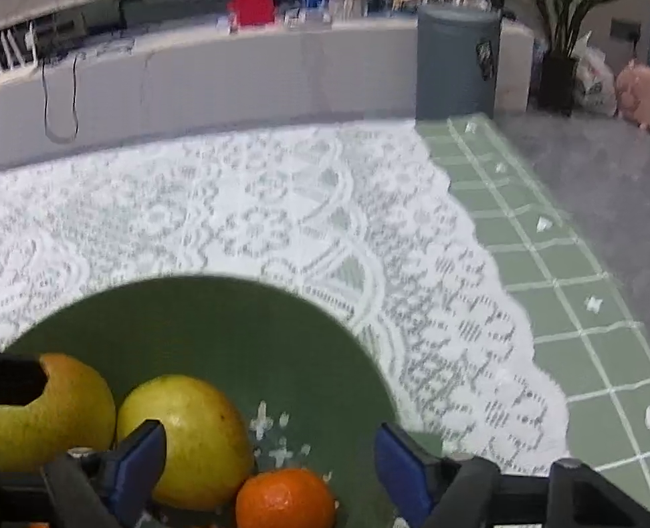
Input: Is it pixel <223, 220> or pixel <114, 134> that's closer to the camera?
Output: Pixel <223, 220>
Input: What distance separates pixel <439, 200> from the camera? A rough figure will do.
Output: 0.44 meters
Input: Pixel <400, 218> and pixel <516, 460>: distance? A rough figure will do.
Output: 0.23 meters
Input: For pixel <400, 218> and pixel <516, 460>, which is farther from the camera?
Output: Pixel <400, 218>
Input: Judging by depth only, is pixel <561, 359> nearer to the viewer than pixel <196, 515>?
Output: Nope
